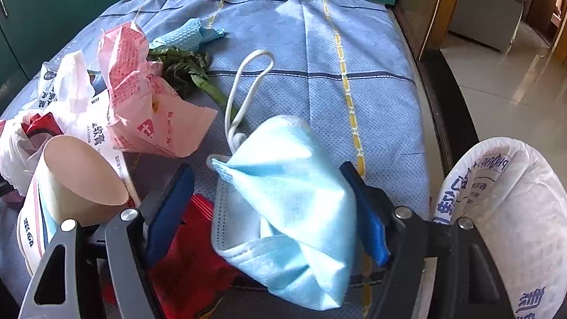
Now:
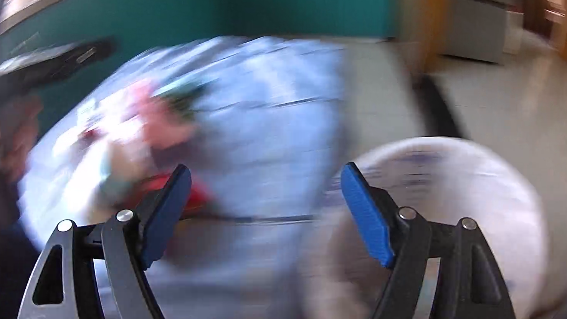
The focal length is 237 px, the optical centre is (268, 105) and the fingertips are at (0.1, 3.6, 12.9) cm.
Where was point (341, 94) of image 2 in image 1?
[402, 68]
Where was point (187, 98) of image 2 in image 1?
[196, 55]
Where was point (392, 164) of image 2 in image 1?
[475, 167]
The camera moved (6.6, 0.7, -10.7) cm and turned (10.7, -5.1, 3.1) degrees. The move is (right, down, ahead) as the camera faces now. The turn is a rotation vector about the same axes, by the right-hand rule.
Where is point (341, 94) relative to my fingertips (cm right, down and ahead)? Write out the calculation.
Same point in image 1: (402, 68)
Lens distortion: too large to triangulate
Estimated depth ≈ 33.1 cm
Right of the camera ≈ 10.5 cm
Down from the camera ≈ -1.6 cm
From the fingertips = (right, down, depth) − fingertips = (10.5, -1.6, 33.1) − (0.1, 3.6, 12.9) = (10.4, -5.2, 20.2) cm
Between the fingers? no
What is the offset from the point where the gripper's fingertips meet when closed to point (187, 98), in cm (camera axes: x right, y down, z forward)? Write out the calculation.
Same point in image 1: (196, 55)
Lens distortion: small
Without the rotation = (196, 55) rotated by (-10.7, 5.1, -3.1) degrees = (218, 104)
Parallax in x = 218 − 187 = 31 px
Pixels from centre = 218 − 268 = -50 px
Depth = (focal length × move right − pixels from centre × move ahead) ÷ parallax = (237 × 6.6 − (-50) × (-10.7)) ÷ 31 = (1564.2 − 535) ÷ 31 = 1029.2 ÷ 31 = 33.2 cm
Right of the camera ≈ -11.9 cm
Down from the camera ≈ -0.9 cm
From the fingertips = (right, down, depth) − fingertips = (-11.9, -0.9, 33.2) − (0.1, 3.6, 12.9) = (-12.0, -4.5, 20.3) cm
Between the fingers? no
